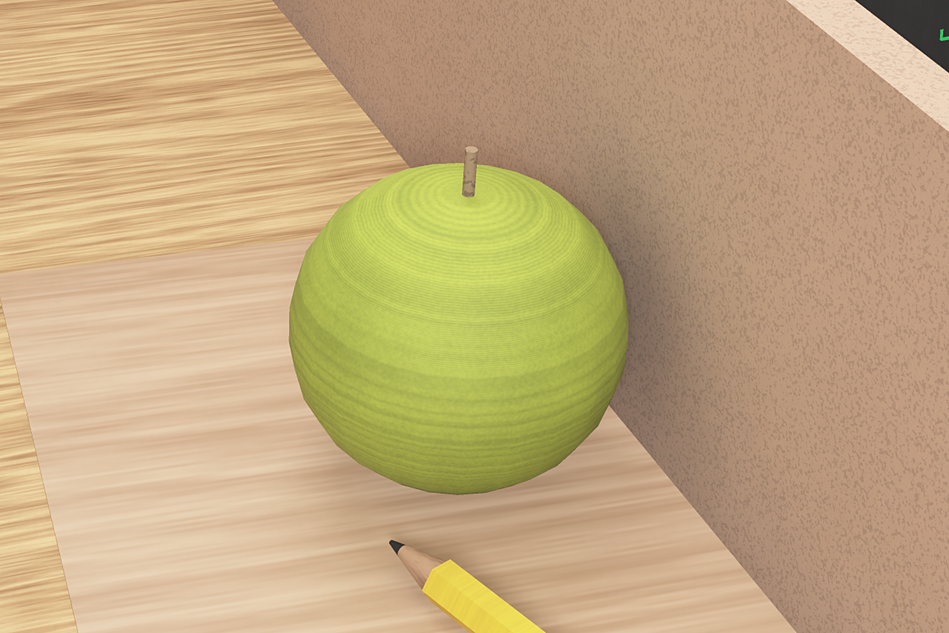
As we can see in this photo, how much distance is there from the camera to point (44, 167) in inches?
21.53

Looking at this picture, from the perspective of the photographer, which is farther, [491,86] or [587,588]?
[491,86]

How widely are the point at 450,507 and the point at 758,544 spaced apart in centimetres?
6.4

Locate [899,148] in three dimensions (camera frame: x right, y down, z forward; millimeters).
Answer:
(70, -28, 356)

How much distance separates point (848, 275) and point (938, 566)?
53mm

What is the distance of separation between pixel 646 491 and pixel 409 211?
8.2 centimetres

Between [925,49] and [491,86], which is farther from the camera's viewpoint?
[925,49]

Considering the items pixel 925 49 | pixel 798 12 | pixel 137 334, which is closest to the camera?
pixel 798 12

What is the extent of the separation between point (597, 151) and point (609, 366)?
0.055 m

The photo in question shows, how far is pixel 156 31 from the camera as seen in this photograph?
61.2cm

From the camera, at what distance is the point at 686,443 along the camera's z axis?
446 millimetres

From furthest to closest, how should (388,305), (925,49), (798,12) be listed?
(925,49)
(388,305)
(798,12)

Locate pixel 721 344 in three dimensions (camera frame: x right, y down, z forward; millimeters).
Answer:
(49, 5, 424)

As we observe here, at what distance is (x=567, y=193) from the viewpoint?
0.475m

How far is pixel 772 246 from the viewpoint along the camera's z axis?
39.9 cm

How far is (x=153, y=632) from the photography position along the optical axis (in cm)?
40.8

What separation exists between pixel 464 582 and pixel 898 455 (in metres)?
0.089

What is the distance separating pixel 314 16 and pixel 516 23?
133mm

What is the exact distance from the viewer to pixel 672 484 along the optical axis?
1.492 ft

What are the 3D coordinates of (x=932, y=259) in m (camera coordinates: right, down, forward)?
(0.075, -0.009, 0.353)

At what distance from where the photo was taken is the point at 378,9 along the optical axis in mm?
557

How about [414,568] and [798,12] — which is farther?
[414,568]

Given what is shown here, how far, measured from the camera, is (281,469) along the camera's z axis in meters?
0.451
